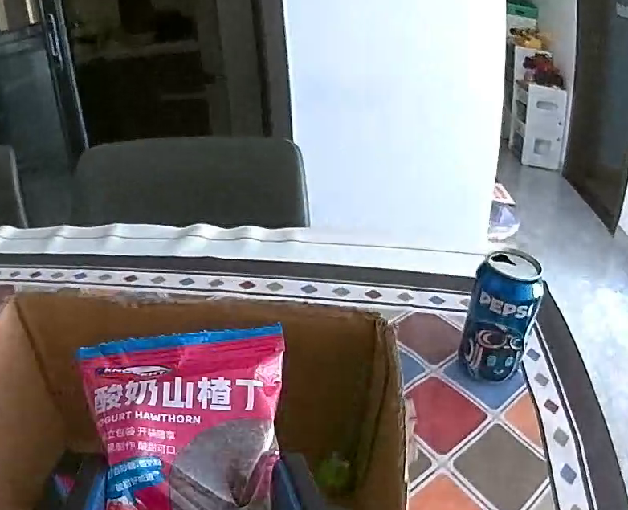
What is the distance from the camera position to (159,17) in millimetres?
3065

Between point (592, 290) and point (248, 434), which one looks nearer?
point (248, 434)

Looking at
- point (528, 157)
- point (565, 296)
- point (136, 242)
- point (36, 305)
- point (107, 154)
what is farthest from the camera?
point (528, 157)

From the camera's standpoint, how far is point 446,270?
0.61 m

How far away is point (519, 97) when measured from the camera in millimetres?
3272

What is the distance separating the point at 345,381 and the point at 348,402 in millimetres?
18

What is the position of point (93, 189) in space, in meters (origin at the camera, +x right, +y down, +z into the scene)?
(-0.337, -0.111, 0.715)

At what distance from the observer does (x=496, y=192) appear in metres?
2.05

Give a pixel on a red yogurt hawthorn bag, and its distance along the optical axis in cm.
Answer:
[186, 447], 11.0 cm

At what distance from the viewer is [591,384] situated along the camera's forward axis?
1.387 ft

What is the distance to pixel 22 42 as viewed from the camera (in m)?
1.39

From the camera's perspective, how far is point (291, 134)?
54.43 inches

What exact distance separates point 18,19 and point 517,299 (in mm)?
1720

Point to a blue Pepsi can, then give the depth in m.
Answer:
(503,315), 0.392 m

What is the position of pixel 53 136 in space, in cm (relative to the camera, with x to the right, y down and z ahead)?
(-90.4, -46.1, 157.4)

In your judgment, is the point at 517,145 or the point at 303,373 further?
the point at 517,145

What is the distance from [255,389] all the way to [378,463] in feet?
0.46

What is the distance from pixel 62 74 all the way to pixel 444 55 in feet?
3.85

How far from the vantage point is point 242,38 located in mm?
1419

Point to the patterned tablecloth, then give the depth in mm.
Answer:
(467, 479), 338 mm
